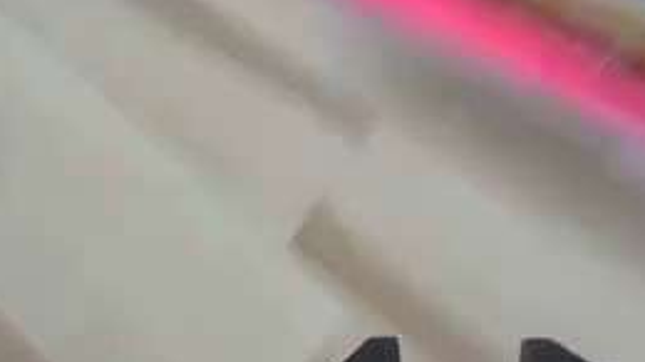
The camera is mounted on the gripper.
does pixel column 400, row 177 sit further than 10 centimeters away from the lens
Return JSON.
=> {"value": true}
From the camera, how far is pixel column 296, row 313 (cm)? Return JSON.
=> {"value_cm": 22}
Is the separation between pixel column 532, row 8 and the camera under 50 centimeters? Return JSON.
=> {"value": true}
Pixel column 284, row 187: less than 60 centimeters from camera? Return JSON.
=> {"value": true}
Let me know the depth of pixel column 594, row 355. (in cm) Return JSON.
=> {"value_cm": 19}
